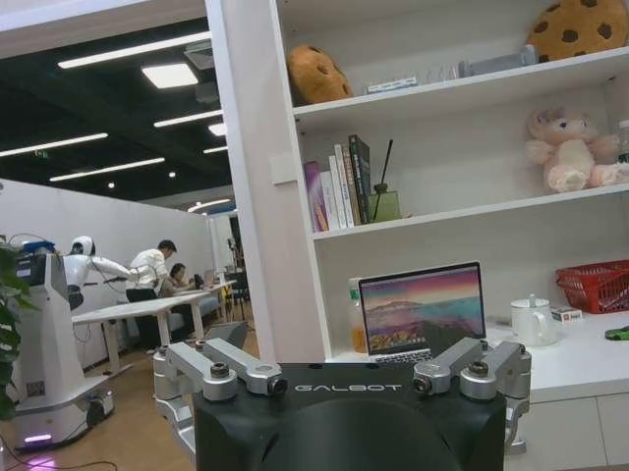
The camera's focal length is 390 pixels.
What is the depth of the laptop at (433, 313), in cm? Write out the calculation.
Actual span ≈ 29.7 cm
Edge pixels: (364, 323), (483, 306)
Span in pixels = √((483 - 364)² + (323 - 306)²) = 120 px
Distance = focal length · actual span / span in pixels = 390 · 29.7 / 120 = 96.5 cm
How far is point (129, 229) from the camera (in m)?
5.699
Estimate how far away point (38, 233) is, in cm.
410.0
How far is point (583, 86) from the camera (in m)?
1.194
